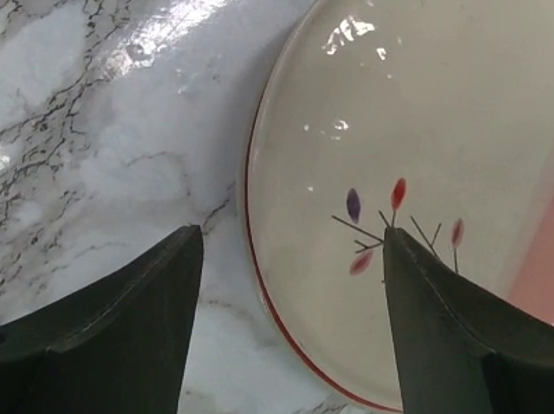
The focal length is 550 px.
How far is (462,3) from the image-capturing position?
0.21 metres

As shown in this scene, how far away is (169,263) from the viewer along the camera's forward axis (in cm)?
12.0

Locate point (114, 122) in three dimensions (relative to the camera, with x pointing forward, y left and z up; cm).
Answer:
(22.6, 6.6, 3.5)

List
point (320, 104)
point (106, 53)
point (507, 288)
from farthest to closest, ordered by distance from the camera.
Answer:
1. point (507, 288)
2. point (106, 53)
3. point (320, 104)

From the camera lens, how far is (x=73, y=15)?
0.22 metres

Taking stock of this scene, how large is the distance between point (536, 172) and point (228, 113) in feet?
0.47

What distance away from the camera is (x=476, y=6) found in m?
0.22

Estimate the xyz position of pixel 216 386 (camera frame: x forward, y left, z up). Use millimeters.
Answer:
(253, 27, -81)

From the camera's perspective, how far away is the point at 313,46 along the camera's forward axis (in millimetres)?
195

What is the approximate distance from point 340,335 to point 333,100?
9.4 centimetres

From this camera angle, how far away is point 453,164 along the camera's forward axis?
0.747ft

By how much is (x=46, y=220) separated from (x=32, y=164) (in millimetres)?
23

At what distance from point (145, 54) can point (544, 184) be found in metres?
0.19

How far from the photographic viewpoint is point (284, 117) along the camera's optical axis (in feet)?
0.65

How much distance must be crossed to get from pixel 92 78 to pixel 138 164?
39 millimetres

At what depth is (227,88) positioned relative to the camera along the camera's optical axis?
23.8cm

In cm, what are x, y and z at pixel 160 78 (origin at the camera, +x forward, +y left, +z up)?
(22.9, 4.8, 5.4)

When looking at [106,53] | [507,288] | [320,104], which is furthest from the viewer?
[507,288]

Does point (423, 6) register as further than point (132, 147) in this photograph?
No

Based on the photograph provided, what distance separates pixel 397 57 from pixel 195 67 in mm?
85

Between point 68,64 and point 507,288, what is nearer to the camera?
point 68,64

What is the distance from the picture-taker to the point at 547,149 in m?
0.24
